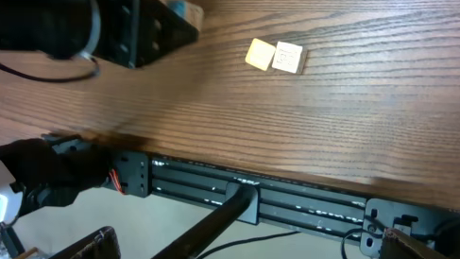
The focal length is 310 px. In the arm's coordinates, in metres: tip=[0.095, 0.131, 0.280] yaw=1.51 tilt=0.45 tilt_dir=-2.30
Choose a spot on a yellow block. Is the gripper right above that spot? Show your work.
Yellow block: at (262, 51)
Spot straight below the gripper: (336, 127)
Offset right in the picture ≈ -0.086 m
Offset up in the picture ≈ 0.087 m
Picture right, in the arm's axes = (cos(yaw), sin(yaw)) = (cos(1.51), sin(1.51)) = (0.061, 0.998)
Picture up, in the arm's axes = (-sin(yaw), cos(yaw)) = (-0.998, 0.061)
Move = offset right × picture right + offset up × picture up = -0.086 × (0.061, 0.998) + 0.087 × (-0.998, 0.061) = (-0.092, -0.081) m
Target = tip + move = (0.095, 0.131) + (-0.092, -0.081) = (0.003, 0.050) m
Distance to move = √((-0.092)² + (-0.081)²) = 0.123 m
Lined up (within 0.02 m)? 0.123 ≥ 0.02, so no
